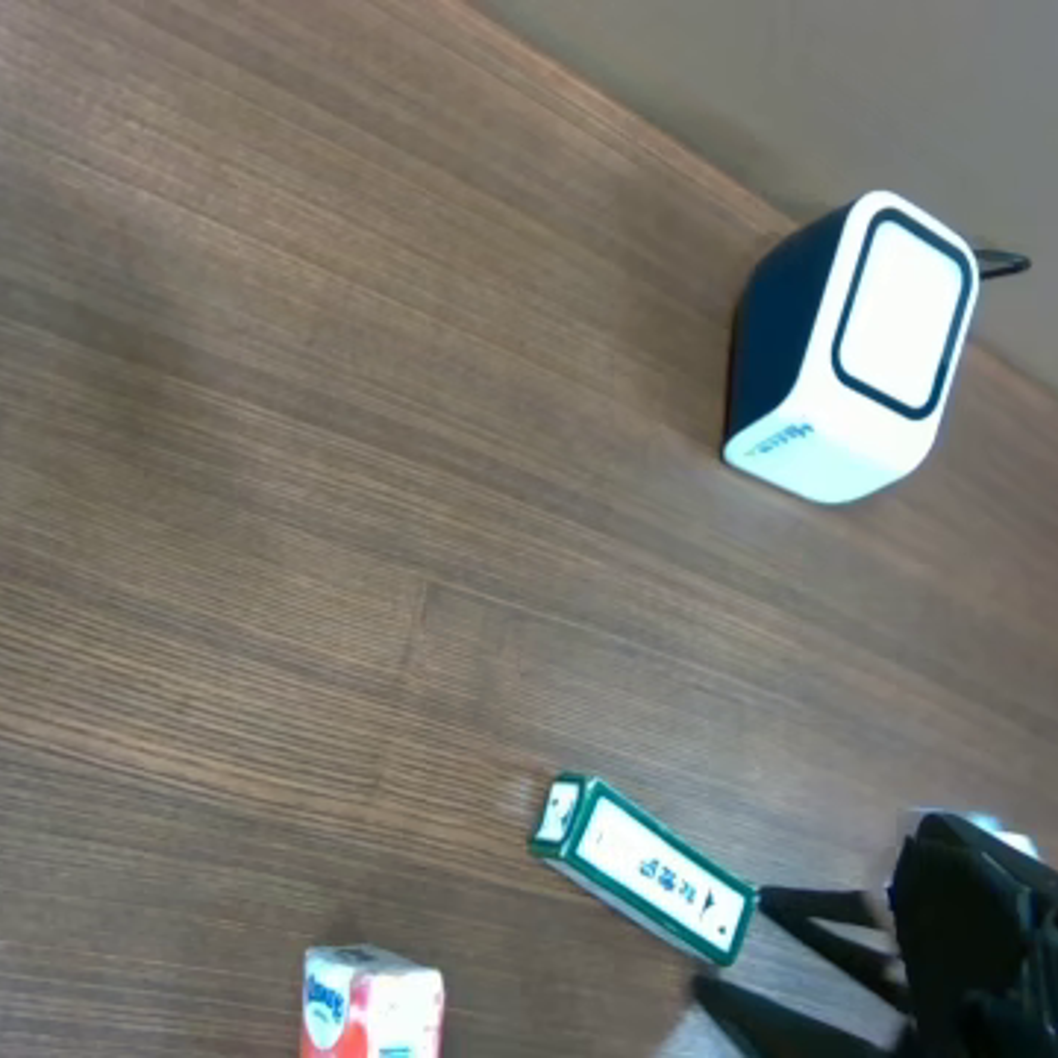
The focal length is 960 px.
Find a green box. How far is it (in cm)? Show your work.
Position in the image: (598, 839)
Edges: (617, 909), (669, 831)
Size in pixels = √((669 − 617)² + (909 − 831)²) = 94 px
Physical size ≈ 3.7 cm
Depth = focal length × physical size ÷ size in pixels = 960 × 3.7 ÷ 94 = 37.8 cm
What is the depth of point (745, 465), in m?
0.467
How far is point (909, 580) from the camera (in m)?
0.511
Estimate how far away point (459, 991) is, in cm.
34.2
